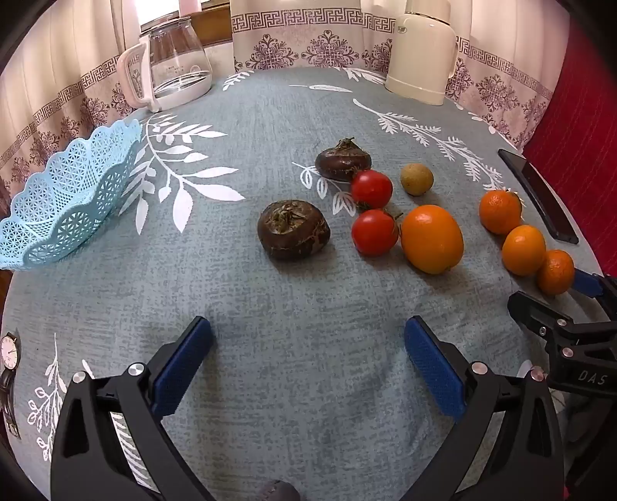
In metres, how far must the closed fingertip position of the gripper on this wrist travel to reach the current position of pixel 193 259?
0.08

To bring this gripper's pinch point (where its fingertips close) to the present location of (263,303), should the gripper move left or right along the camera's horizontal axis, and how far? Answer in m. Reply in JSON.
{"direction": "left", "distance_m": 0.021}

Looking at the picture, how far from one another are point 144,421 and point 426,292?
0.14 metres

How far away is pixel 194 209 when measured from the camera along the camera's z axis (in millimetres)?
163

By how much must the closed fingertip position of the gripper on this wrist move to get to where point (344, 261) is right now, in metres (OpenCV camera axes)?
(0.022, -0.030, 0.004)

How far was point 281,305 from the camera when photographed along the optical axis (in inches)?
4.61

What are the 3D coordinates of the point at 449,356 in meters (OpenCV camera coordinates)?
(0.053, 0.039, 0.070)

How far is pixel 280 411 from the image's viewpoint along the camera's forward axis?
8.7 cm

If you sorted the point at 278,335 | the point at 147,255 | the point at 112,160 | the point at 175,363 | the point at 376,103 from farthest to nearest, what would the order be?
the point at 376,103 → the point at 112,160 → the point at 147,255 → the point at 278,335 → the point at 175,363

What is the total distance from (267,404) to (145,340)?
0.245 feet

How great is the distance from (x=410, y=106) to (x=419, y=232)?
0.31 meters

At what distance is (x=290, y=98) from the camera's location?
29.5 centimetres

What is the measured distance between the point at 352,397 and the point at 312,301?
52mm

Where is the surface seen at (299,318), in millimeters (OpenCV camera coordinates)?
(-3, 32, 113)

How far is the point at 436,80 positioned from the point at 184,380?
524 mm

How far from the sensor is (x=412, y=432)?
0.08m

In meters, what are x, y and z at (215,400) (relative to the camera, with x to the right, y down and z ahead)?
(-0.042, 0.069, 0.089)

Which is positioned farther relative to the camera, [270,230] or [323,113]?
[323,113]

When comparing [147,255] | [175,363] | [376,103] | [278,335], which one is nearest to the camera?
[175,363]

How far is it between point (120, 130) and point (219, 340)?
269 mm

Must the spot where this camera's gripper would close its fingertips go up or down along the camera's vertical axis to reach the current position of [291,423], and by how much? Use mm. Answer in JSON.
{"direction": "down", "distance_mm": 40}

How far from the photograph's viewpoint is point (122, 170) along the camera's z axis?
135 mm

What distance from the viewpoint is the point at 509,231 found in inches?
5.29

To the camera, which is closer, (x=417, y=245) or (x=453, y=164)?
(x=417, y=245)

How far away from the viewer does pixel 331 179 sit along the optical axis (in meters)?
0.17

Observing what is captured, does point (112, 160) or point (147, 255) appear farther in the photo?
point (112, 160)

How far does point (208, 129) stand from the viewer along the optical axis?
0.25 meters
